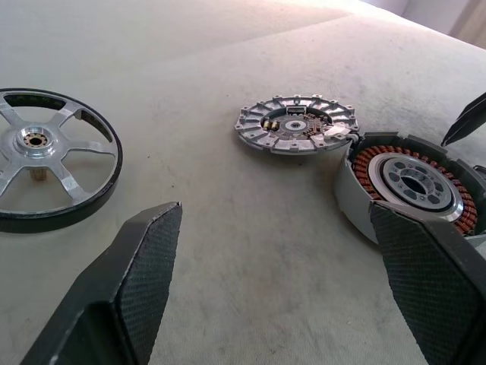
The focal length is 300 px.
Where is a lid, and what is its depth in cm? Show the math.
Position in the image: (471, 118)
Endpoints: (460, 115), (472, 131)
Span in the image = sqrt((472 - 460)^2 + (131 - 115)^2) = 20 px
True span: about 1.5 cm
Distance = focal length * true span / span in the image = 300 * 1.5 / 20 = 22.5 cm
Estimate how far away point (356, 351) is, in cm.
13.4
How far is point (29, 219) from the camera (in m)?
0.132
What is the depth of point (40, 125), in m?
0.152
